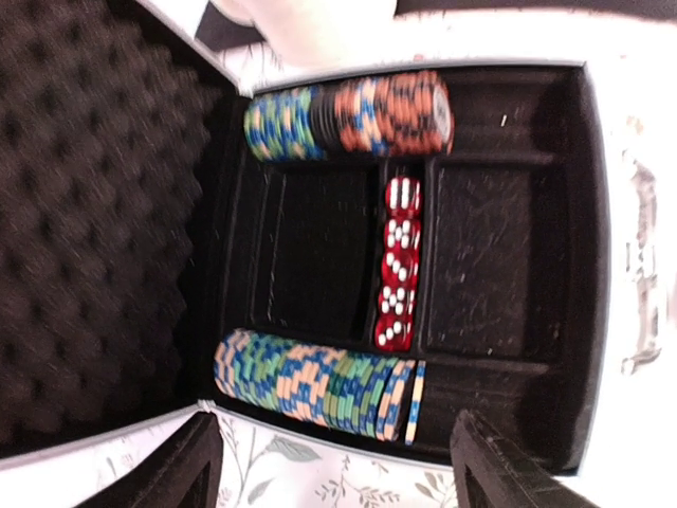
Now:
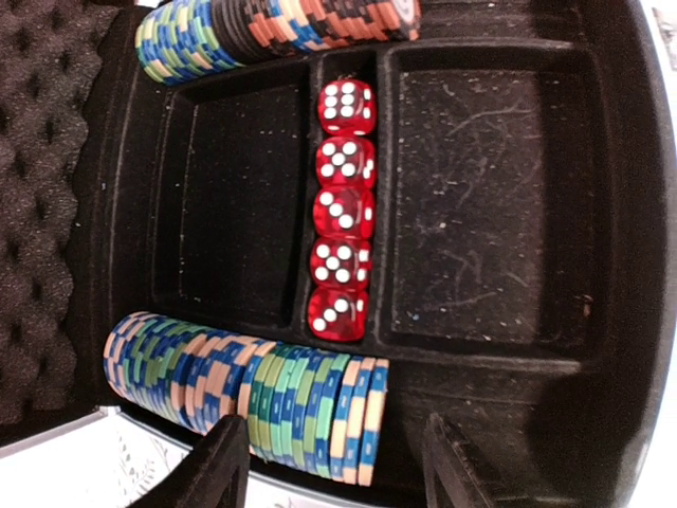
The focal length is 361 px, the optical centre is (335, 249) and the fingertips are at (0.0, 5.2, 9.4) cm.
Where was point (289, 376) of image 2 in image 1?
[356, 369]
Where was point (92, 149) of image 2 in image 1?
[206, 206]
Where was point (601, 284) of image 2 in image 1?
[564, 317]
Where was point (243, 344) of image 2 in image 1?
[326, 351]
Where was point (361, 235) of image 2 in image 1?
[411, 283]
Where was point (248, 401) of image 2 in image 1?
[326, 384]
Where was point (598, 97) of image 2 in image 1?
[567, 194]
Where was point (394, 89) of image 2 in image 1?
[435, 186]
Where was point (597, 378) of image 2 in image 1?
[560, 375]
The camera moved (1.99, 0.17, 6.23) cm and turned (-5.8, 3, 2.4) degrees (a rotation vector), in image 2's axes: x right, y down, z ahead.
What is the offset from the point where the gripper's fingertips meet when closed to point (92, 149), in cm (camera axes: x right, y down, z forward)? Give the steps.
Match in image 1: (206, 206)
Lens distortion: too large to triangulate
Depth by eye ≈ 12.8 cm
Right of the camera ≈ -10.5 cm
Down from the camera ≈ -4.3 cm
Offset = (right, down, depth) - fingertips = (-10.5, -4.3, 12.8) - (0.0, 5.2, 9.4) = (-10.5, -9.5, 3.4) cm
Between the fingers? no
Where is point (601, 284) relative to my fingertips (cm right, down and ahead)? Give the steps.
Match in image 1: (564, 317)
Lens distortion: noticeable, but triangulation still works here
With the camera's turn undone = (564, 317) rotated by (5.8, -3, -2.4) degrees = (538, 269)
Disparity in x = 538 - 601 = -63 px
Pixels from centre = 538 - 335 = 203 px
Depth = (focal length × move right - pixels from centre × move ahead) / disparity = (361 × 1.99 - 203 × 6.23) / (-63) = (718.39 - 1264.69) / (-63) = -546.3 / (-63) = 8.7 cm
Right of the camera ≈ 7.9 cm
Down from the camera ≈ 1.0 cm
Offset = (right, down, depth) - fingertips = (7.9, 1.0, 8.7) - (0.0, 5.2, 9.4) = (7.9, -4.2, -0.7) cm
Between the fingers? no
